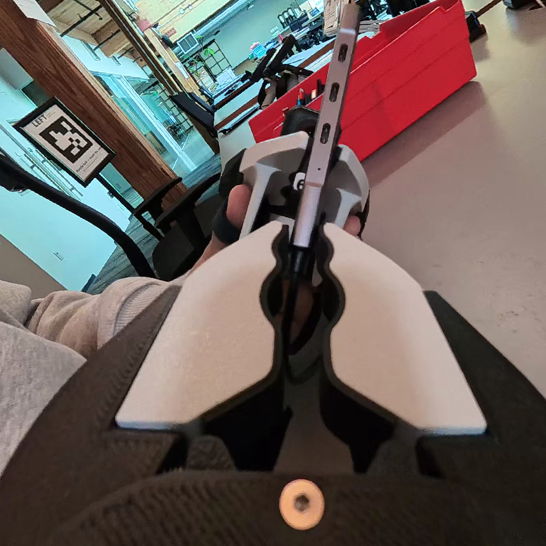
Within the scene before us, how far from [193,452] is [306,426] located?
0.594 ft

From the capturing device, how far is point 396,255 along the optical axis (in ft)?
0.958

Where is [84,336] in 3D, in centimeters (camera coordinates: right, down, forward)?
(-14.8, 4.9, 31.6)

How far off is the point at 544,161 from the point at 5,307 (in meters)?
0.450

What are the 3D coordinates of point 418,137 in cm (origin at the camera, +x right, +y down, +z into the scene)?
(17.9, -16.5, 42.7)

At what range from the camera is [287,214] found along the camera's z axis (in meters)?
0.235

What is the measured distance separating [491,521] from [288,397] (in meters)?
0.212

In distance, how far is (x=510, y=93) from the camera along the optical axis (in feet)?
1.221

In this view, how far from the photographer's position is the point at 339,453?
0.666 ft

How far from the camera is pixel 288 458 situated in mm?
220

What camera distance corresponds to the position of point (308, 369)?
26.4 cm

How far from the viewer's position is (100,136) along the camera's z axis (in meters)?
1.744

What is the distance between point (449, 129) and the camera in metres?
0.393

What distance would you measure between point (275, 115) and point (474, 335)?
1.962 ft

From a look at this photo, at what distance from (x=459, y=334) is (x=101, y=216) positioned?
1.088 metres

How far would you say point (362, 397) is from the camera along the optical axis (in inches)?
2.74

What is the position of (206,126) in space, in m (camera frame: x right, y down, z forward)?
(-0.402, -0.935, 2.334)
